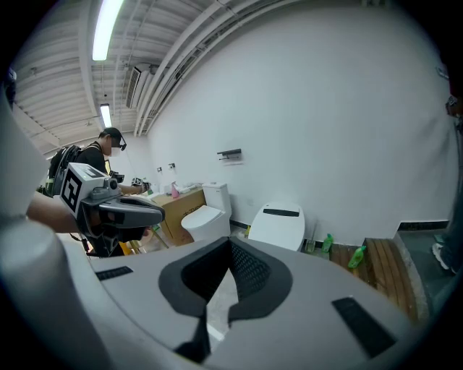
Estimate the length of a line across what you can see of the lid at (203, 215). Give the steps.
Actual span ≈ 44.7 cm
Edge pixels: (184, 227), (215, 208)
Span in pixels = √((215 - 184)² + (227 - 208)²) = 36 px
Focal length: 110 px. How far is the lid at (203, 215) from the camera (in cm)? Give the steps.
Distance = focal length · actual span / span in pixels = 110 · 44.7 / 36 = 136.6 cm
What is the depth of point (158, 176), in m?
3.954
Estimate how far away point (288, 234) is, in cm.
70.6
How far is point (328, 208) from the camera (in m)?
0.815
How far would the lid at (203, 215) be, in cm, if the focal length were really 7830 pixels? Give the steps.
Distance = focal length · actual span / span in pixels = 7830 · 44.7 / 36 = 9722.2 cm
